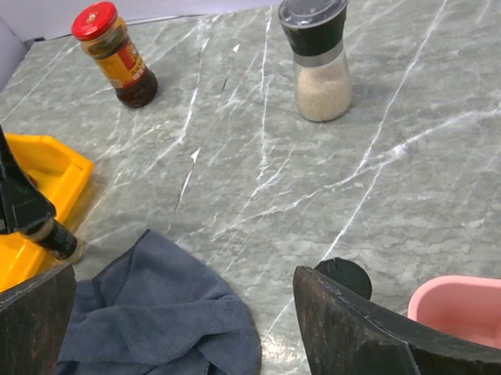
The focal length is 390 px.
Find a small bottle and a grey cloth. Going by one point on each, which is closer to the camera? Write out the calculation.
Small bottle: pixel (100, 28), depth ≈ 47.5 cm
Grey cloth: pixel (162, 339), depth ≈ 36.1 cm
Comparison: 36.1 < 47.5
Closer to the camera: grey cloth
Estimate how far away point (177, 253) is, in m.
0.421
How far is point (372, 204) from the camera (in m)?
0.378
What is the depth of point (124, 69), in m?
0.529
